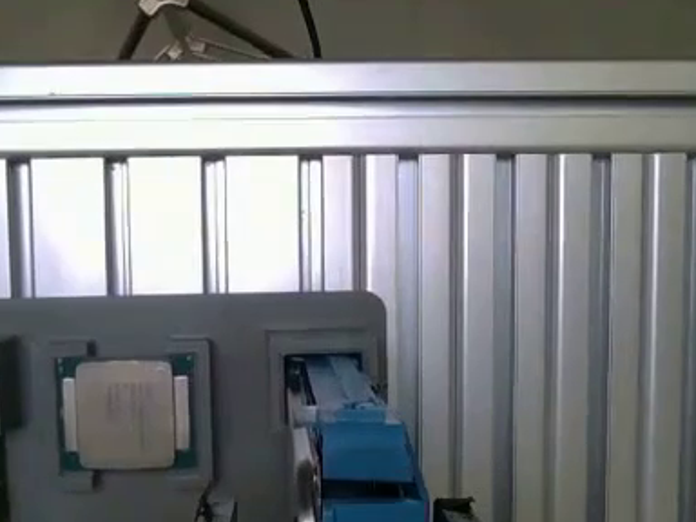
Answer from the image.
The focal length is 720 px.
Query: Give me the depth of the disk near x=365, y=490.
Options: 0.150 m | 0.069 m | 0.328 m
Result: 0.150 m
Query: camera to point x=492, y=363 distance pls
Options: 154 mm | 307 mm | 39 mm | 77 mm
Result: 307 mm
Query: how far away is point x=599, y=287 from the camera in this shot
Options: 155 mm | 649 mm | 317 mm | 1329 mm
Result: 317 mm
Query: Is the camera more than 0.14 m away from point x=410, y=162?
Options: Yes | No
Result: Yes
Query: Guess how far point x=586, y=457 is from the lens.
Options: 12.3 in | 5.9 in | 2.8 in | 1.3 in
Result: 12.3 in
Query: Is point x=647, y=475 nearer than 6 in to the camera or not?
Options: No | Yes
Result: No
